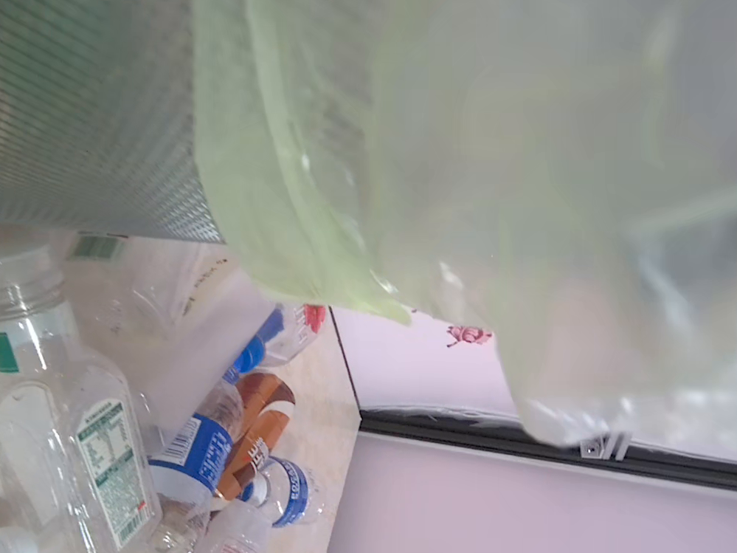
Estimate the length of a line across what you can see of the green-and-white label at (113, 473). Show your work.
True span ≈ 7.5 cm
Opposite edges: (96, 404), (130, 538)
Span in pixels = √((130 - 96)² + (538 - 404)²) = 138 px
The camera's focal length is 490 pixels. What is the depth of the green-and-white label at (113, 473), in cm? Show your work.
Depth = focal length × true span / span in pixels = 490 × 7.5 / 138 = 26.6 cm
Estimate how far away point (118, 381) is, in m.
0.257
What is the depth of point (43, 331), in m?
0.228
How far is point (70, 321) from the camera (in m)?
0.241
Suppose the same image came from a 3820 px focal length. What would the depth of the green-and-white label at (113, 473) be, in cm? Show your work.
Depth = focal length × true span / span in pixels = 3820 × 7.5 / 138 = 207.6 cm
